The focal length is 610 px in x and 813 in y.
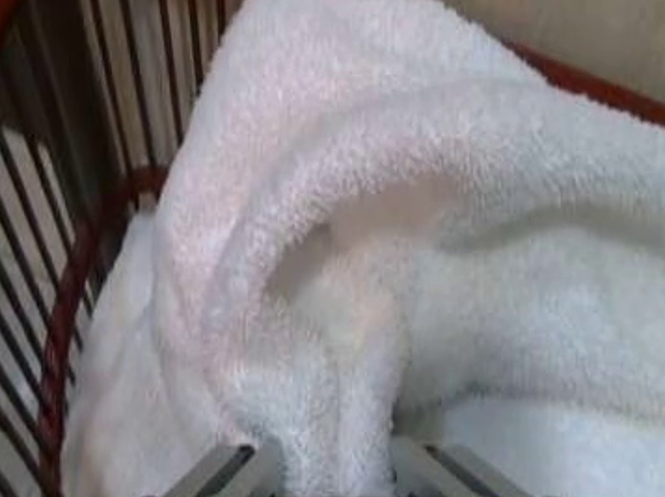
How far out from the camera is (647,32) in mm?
222

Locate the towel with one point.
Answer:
(442, 282)

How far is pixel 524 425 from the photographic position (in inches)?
7.64

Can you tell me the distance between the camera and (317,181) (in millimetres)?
172

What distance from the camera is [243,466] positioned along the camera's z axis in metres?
0.156
